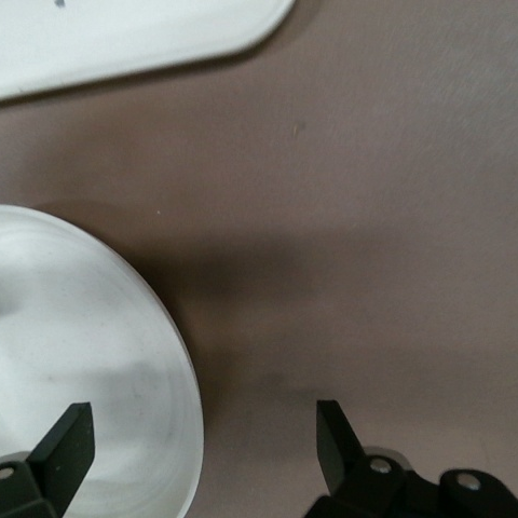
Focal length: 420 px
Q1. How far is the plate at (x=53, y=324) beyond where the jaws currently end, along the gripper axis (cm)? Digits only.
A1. 6.3

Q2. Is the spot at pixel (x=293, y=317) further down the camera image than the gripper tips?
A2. no

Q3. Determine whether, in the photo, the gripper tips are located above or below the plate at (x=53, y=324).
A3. below

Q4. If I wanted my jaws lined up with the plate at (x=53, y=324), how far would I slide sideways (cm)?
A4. left 8.5

